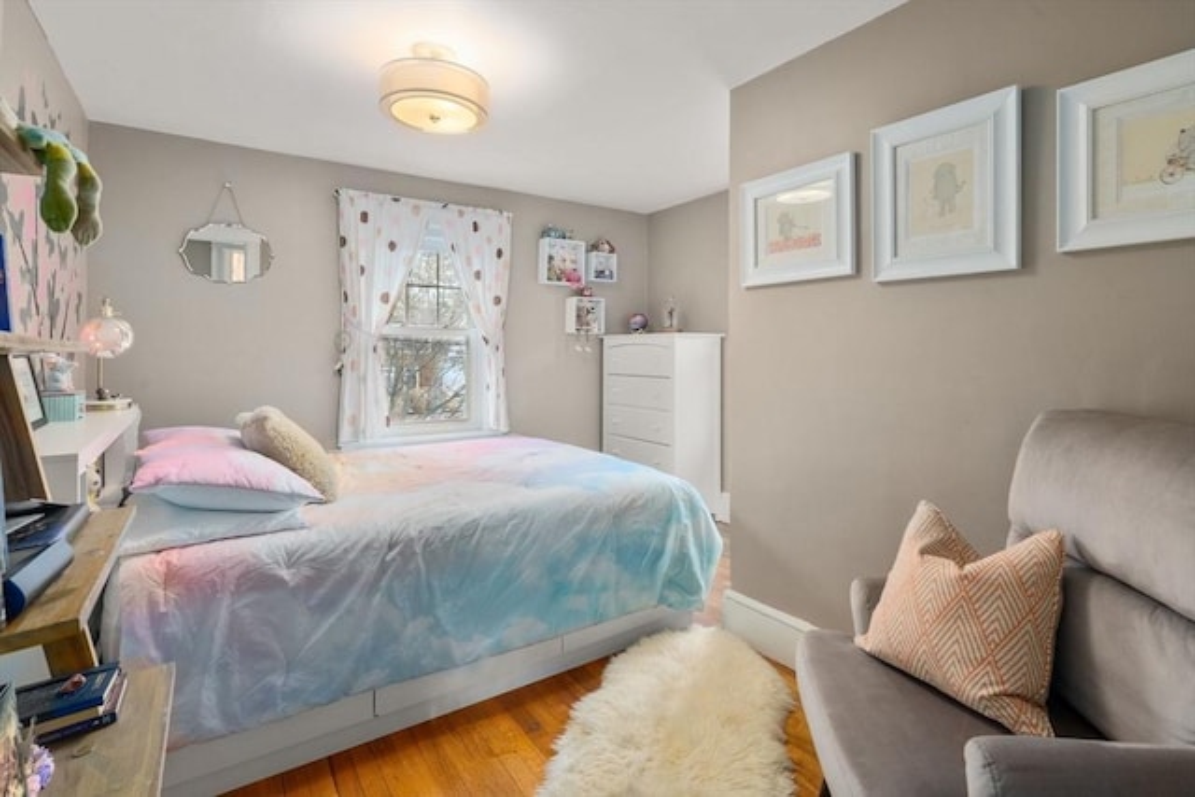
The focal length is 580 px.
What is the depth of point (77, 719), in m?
0.830
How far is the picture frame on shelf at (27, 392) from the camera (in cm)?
168.4
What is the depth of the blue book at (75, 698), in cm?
84.5
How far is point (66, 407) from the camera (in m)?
1.895
